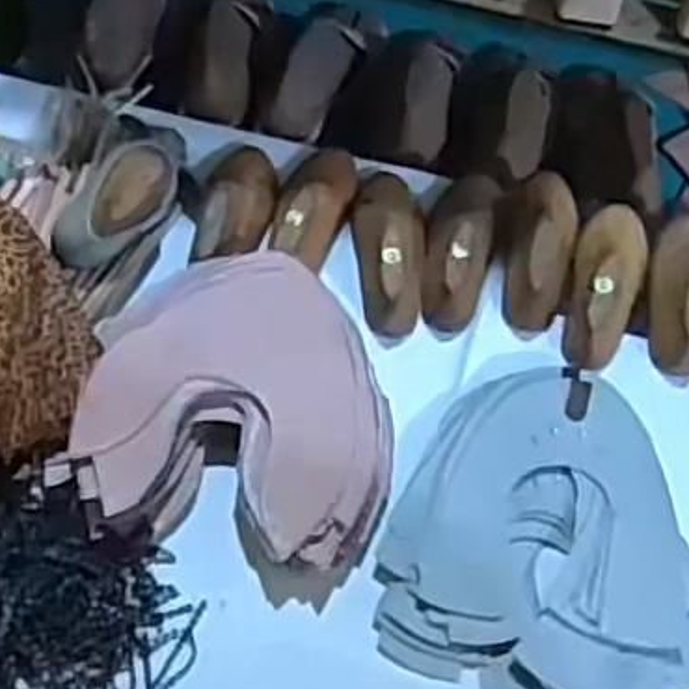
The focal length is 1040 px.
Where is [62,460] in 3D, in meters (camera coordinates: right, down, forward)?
(-0.167, 0.069, 0.629)

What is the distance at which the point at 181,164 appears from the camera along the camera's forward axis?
784 mm

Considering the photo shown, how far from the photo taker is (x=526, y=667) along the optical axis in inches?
24.11

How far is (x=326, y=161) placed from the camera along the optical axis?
80.4cm

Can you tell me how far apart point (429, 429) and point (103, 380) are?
20.9 cm

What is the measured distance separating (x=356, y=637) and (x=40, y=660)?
0.591ft

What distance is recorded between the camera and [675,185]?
98.5cm

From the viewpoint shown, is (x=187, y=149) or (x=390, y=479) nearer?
(x=390, y=479)

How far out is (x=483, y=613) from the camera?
0.62 metres

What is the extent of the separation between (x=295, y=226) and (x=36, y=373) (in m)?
0.20

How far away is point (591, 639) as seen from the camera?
0.62 meters

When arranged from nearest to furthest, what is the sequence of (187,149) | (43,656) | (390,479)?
1. (43,656)
2. (390,479)
3. (187,149)

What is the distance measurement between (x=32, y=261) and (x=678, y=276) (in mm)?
425

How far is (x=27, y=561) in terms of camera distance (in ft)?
2.03

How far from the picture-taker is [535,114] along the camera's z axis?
93.6 centimetres

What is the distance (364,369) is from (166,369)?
12.3 cm

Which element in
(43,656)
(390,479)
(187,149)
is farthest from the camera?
(187,149)

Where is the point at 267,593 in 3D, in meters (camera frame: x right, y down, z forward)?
(-0.046, 0.150, 0.639)

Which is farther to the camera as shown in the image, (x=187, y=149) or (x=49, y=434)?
(x=187, y=149)

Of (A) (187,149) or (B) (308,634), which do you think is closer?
(B) (308,634)

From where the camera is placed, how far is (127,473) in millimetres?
624

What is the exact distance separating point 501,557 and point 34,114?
0.51 metres

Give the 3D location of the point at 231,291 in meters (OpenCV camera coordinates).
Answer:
(-0.072, -0.035, 0.676)
